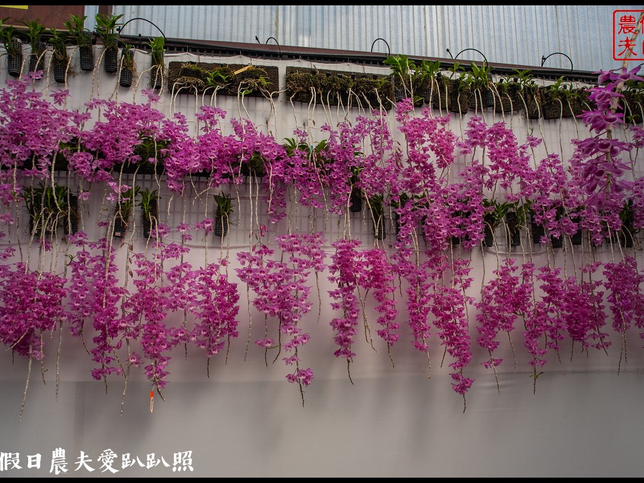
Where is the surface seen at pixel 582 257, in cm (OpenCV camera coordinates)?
(131, 8, 224)

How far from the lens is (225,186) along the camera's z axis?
2179 mm

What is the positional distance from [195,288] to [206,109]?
0.81 m

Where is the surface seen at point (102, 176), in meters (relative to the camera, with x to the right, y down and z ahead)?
(-0.95, -0.28, 1.98)

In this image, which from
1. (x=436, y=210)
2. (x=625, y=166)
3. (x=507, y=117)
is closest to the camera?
(x=625, y=166)

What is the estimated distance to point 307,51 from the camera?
7.88 feet

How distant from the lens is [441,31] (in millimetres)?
2589

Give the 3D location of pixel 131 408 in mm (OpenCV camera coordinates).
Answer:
(-818, 718, 1958)

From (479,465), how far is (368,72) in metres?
2.02

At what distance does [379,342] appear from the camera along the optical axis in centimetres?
212

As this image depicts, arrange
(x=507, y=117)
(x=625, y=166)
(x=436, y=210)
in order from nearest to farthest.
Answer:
(x=625, y=166), (x=436, y=210), (x=507, y=117)

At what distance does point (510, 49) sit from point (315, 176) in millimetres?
1502

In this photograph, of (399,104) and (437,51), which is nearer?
(399,104)

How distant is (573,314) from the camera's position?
2.06 meters

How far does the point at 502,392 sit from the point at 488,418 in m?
0.14

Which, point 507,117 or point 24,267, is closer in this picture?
point 24,267

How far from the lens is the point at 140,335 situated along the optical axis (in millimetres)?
1991

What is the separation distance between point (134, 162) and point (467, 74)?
173 centimetres

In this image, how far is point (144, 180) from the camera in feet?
6.99

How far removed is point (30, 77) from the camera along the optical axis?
212 cm

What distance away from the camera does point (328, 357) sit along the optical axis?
2092mm

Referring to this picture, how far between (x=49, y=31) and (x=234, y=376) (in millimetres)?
1842

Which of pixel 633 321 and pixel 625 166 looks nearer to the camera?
pixel 625 166
